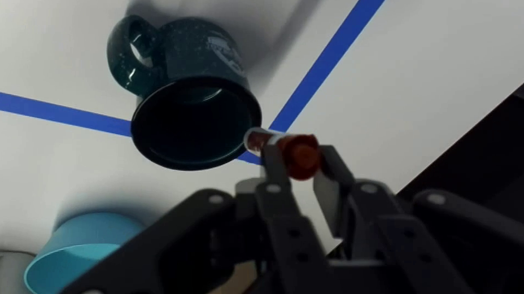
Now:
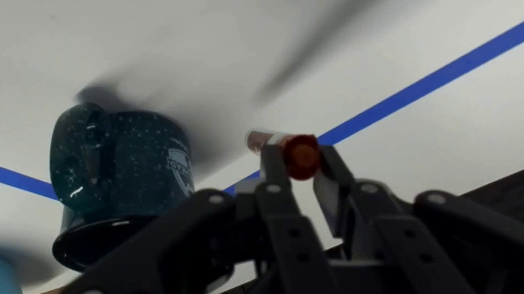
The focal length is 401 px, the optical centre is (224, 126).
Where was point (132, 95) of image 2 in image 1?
[166, 3]
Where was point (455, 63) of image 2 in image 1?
out of view
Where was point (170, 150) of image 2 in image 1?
[210, 38]
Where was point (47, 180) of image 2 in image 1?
hidden
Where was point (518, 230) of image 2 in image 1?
on the gripper
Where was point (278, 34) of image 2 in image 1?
out of view
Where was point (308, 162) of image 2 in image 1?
on the gripper
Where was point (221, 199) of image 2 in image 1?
on the gripper
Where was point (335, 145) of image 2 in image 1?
out of view
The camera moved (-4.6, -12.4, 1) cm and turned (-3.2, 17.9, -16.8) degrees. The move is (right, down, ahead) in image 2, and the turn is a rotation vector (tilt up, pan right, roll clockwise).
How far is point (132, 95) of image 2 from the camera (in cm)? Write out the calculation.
Match in image 1: (166, 3)
Lens distortion: small
Corrected for the turn = (166, 3) rotated by (3.2, -17.9, 16.8) degrees = (75, -66)
Shift in y = -66 - 95 = -161 px
Pixels from centre = -66 - 126 = -192 px
Depth = (focal length * move down - pixels from centre * move ahead) / shift = (401 * (-12.4) - (-192) * 1) / (-161) = (-4972.4 - (-192)) / (-161) = -4780.4 / (-161) = 29.7 cm
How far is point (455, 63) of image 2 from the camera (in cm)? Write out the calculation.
Match in image 1: out of view, so can't triangulate
Estimated depth ~ 30.9 cm
